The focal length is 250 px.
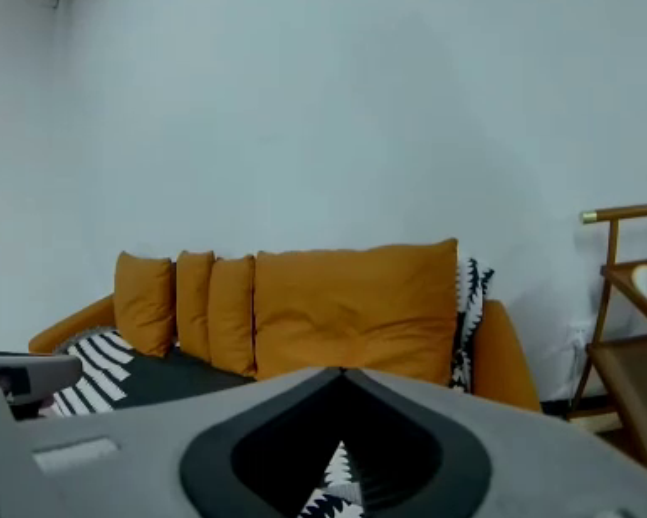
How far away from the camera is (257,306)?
2.242ft

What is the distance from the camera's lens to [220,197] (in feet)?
2.60

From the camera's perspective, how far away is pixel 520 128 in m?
0.42

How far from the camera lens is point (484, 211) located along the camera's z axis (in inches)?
20.40

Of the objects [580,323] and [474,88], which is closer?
[474,88]

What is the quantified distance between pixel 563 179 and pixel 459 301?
377mm

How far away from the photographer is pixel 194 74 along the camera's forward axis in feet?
2.21

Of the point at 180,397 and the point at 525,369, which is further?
the point at 180,397

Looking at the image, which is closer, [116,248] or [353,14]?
[353,14]

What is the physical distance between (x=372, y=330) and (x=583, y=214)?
503 mm

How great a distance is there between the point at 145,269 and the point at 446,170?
3.478ft

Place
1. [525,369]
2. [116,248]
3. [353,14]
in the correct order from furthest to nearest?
[116,248]
[353,14]
[525,369]

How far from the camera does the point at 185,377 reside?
0.71 metres

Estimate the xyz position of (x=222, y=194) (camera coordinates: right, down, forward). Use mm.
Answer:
(-326, -205, 785)

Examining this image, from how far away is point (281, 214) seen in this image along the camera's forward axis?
2.387 feet

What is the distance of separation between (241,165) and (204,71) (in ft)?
1.13

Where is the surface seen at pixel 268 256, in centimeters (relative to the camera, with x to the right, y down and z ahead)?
(-15.0, -0.6, 68.7)

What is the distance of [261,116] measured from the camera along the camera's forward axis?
64.5 centimetres

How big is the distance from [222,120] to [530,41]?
0.83 meters

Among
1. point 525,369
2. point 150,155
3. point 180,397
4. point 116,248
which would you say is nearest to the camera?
point 525,369

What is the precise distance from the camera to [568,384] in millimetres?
558

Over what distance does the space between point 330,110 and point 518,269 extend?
24.28 inches

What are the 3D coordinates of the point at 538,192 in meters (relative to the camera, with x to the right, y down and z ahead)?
(0.484, -0.146, 0.450)
